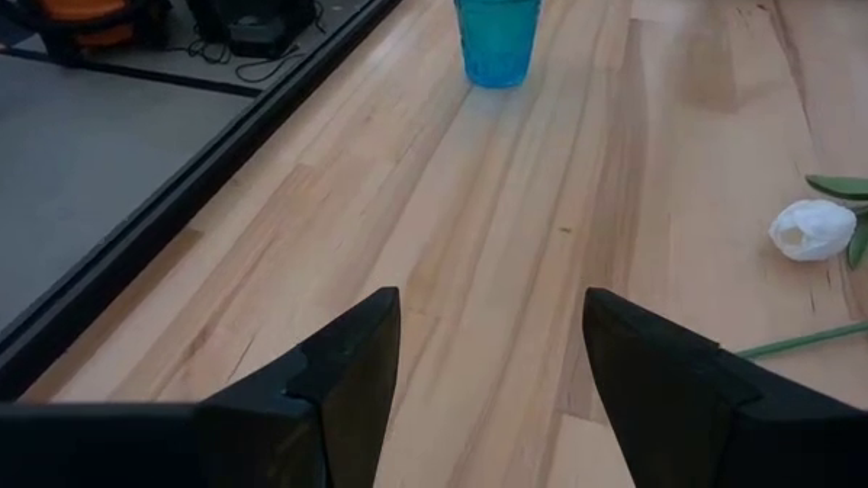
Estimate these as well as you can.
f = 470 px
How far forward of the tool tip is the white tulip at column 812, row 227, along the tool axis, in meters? Roughly 0.130 meters ahead of the tips.
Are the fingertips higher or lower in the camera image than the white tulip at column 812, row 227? In the camera image, the fingertips appear lower than the white tulip at column 812, row 227.
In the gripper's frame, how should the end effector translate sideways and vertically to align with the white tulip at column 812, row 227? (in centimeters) You'd move 17.3 centimeters to the right and 2.5 centimeters down.
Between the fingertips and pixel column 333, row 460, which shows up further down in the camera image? In the camera image, pixel column 333, row 460 appears further down.
